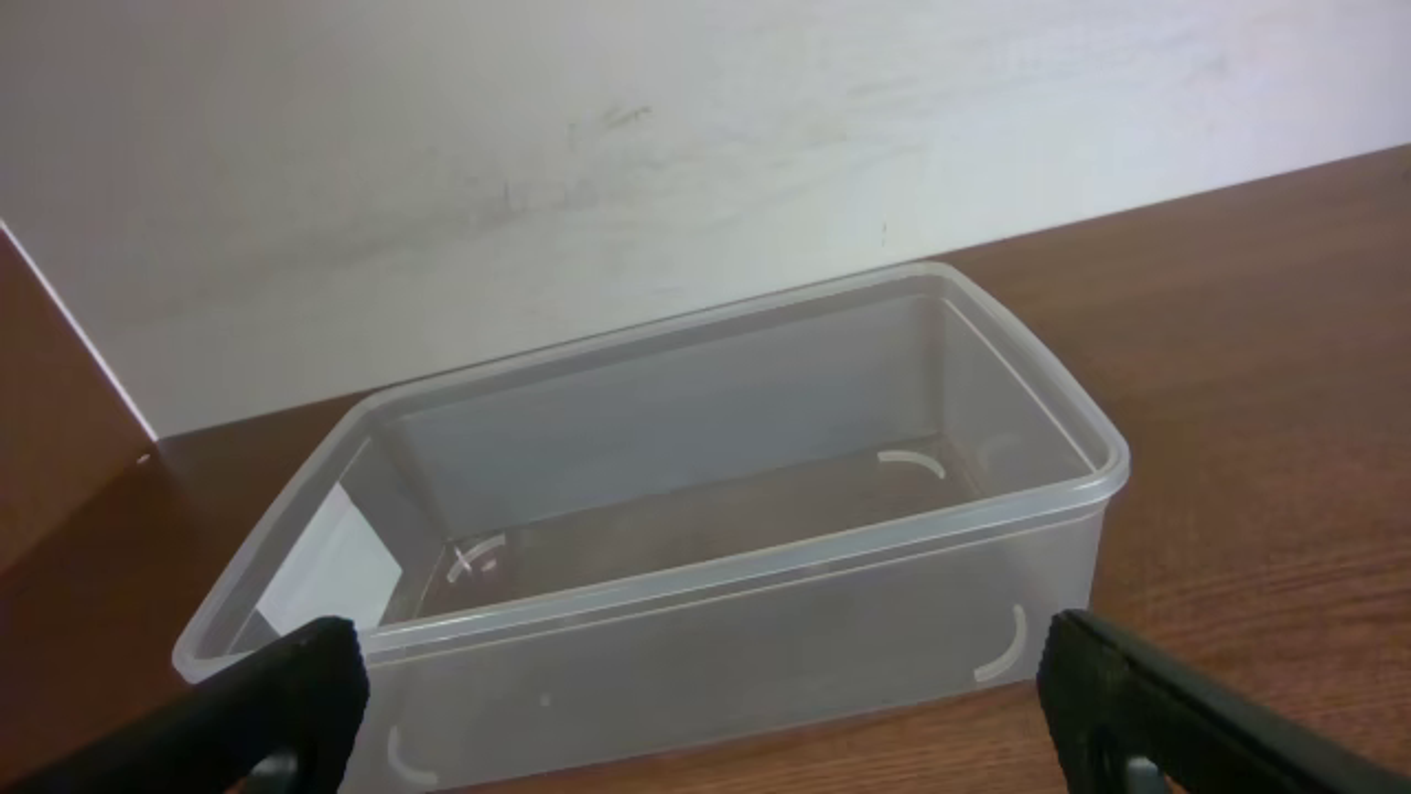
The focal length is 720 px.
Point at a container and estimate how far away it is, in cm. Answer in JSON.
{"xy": [702, 528], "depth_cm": 37.8}
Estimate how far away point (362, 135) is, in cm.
55.3
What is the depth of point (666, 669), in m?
0.241
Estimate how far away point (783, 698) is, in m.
0.258
